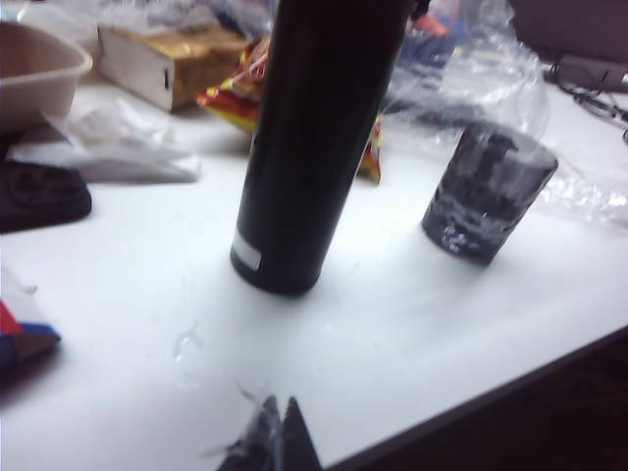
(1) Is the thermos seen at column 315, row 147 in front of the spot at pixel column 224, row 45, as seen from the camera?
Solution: Yep.
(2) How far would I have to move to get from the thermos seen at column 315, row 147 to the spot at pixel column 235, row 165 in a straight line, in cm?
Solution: I'd say 19.1 centimeters.
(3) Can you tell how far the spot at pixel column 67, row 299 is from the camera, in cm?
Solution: Looks like 24.7 centimeters.
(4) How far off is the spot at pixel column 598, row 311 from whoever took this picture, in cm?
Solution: Maybe 37.9 centimeters.
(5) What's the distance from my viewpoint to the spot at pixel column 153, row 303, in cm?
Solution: 26.0 centimeters, roughly.
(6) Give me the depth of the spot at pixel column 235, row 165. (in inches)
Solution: The camera is 15.9 inches from the spot at pixel column 235, row 165.
